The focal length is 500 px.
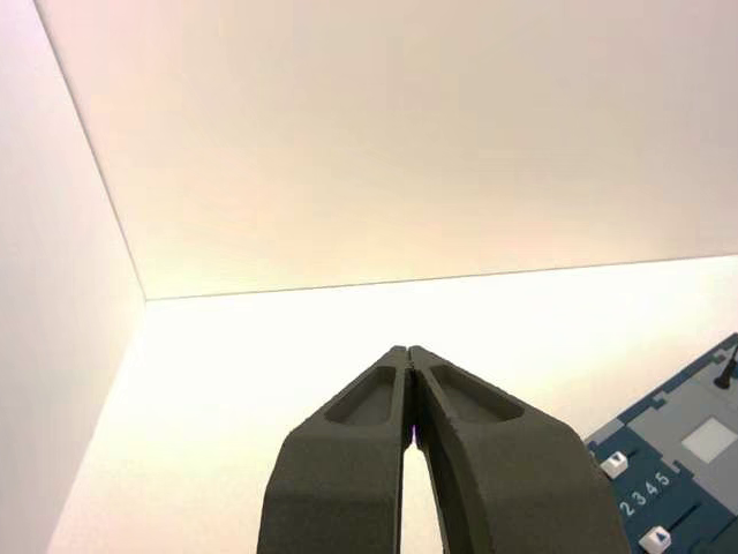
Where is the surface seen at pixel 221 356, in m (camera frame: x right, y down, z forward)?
(-0.190, 0.103, 0.650)

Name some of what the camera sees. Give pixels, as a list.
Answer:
- knob (656, 538)

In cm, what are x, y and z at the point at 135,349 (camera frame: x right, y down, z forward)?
(-31.0, 9.6, 66.6)

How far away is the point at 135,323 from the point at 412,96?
47.8 cm

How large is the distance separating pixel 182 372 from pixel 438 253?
384 millimetres

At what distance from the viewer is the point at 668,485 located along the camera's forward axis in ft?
1.30

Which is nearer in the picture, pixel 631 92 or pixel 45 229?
pixel 45 229

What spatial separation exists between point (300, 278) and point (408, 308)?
0.542 feet

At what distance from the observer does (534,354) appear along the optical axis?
0.63m

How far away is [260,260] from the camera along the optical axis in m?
0.71

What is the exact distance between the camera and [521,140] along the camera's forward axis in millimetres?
630

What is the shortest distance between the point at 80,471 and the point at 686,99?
0.83 m

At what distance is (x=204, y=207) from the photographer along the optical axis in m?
0.65

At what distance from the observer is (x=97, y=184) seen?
1.969 feet

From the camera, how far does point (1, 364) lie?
42.0 cm

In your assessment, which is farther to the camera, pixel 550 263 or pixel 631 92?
pixel 550 263

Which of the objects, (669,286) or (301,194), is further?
(669,286)

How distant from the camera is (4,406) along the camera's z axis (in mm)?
419
